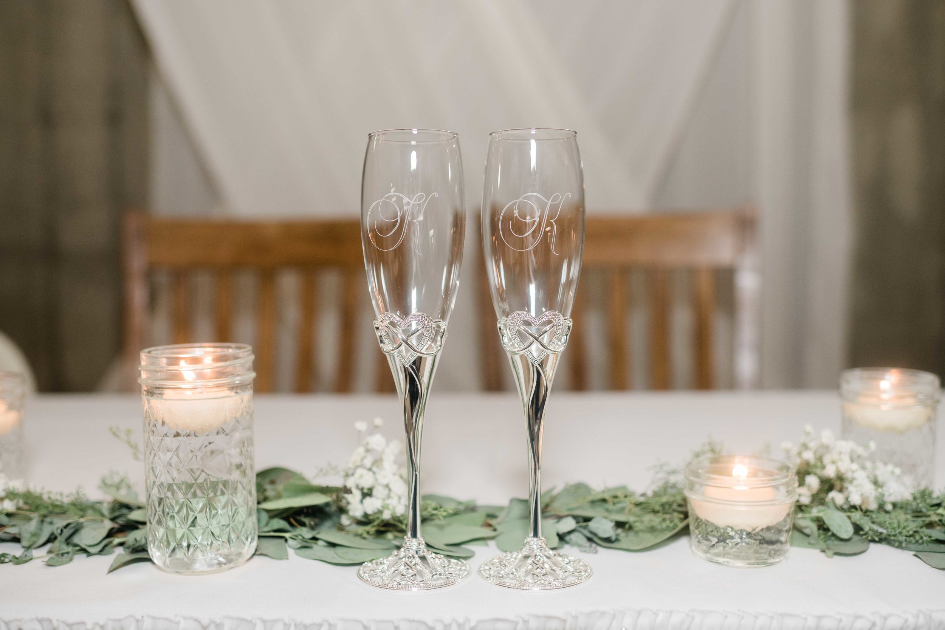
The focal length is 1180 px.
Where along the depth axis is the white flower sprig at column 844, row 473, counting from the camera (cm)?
approx. 72.2 cm
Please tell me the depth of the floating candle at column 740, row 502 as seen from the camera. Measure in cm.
approx. 67.9 cm
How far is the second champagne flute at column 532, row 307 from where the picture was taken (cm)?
approx. 67.3 cm
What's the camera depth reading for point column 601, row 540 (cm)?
approx. 72.0 cm
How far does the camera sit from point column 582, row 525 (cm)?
approx. 73.3 cm
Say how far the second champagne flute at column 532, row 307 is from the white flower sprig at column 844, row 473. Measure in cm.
approx. 22.4 cm
